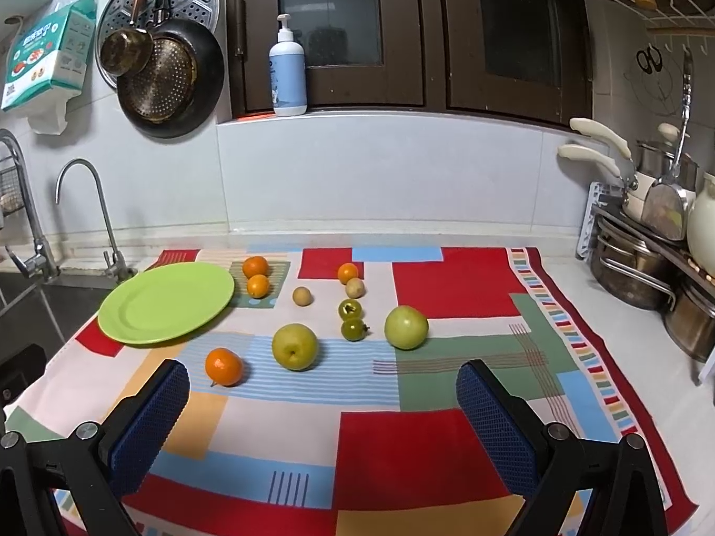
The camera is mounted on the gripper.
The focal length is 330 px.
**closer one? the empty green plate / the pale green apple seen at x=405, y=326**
pale green apple

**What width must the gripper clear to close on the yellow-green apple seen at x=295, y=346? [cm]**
4.9

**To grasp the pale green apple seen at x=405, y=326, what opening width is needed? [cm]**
5.2

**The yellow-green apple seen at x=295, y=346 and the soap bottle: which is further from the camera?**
soap bottle

